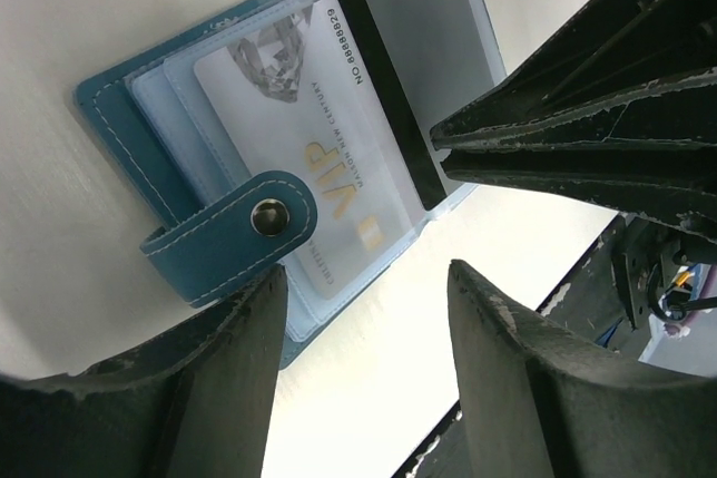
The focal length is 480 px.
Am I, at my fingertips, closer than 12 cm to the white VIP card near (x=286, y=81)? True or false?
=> true
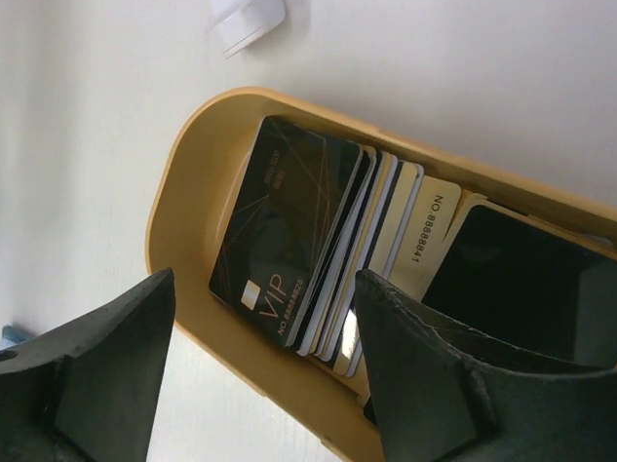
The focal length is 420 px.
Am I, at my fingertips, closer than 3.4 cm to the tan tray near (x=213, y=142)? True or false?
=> false
